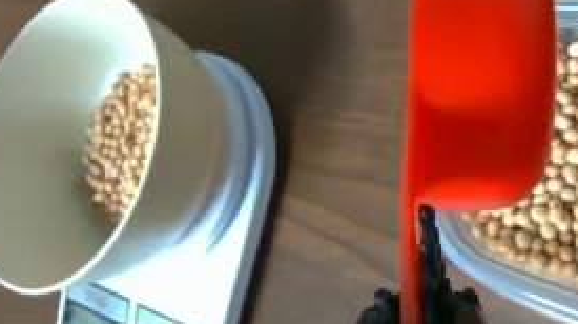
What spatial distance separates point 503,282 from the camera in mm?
250

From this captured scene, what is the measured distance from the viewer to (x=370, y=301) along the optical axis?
36.5cm

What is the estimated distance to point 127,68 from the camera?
0.46m

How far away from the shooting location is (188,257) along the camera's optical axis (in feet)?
1.36

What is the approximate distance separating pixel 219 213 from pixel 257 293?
0.06m

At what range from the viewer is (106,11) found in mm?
404

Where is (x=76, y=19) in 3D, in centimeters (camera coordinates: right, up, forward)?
(-12.3, 8.5, 42.4)

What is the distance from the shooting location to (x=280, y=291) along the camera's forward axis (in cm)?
40.5

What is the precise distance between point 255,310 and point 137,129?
0.13 meters

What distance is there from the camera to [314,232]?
1.302 feet

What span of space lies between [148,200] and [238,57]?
149mm

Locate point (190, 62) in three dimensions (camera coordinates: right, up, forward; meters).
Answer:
(-0.052, 0.055, 0.384)

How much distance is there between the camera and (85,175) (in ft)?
1.53

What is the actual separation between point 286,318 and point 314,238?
0.05m

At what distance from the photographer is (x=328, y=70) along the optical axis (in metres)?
0.41

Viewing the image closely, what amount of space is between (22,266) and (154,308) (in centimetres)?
7.8

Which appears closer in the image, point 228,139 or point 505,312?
point 505,312

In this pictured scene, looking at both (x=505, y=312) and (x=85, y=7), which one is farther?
(x=85, y=7)

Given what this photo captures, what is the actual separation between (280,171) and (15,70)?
0.572 ft

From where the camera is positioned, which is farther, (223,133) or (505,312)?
(223,133)

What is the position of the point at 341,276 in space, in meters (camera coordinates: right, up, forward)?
(0.030, -0.062, 0.380)
